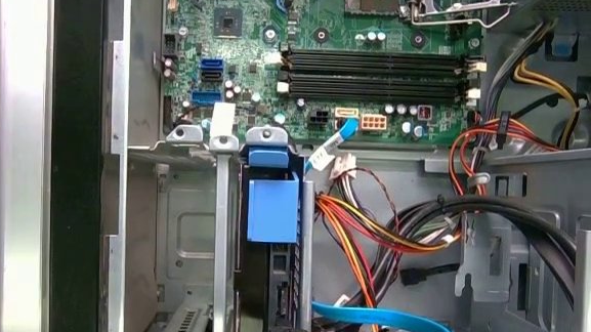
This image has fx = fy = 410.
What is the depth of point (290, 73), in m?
0.308
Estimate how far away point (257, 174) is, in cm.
17.5
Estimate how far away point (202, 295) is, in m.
0.329
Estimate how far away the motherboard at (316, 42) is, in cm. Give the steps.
True size ≈ 24.5 cm
Edge pixels: (164, 42), (481, 42)
Apparent size = 481 - 164 = 317 px
Depth = focal length × true size / apparent size = 410 × 24.5 / 317 = 31.7 cm
